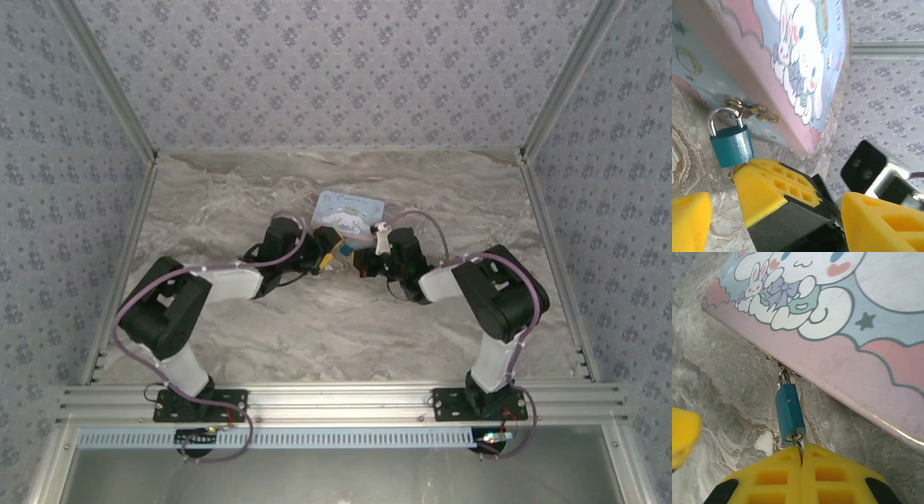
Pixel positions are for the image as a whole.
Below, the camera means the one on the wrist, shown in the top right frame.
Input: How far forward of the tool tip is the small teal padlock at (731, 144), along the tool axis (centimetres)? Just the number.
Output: 4.4
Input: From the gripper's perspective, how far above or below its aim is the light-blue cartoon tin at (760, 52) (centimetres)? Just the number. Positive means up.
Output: 6.2
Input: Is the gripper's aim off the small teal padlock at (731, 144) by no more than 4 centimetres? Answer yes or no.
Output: yes
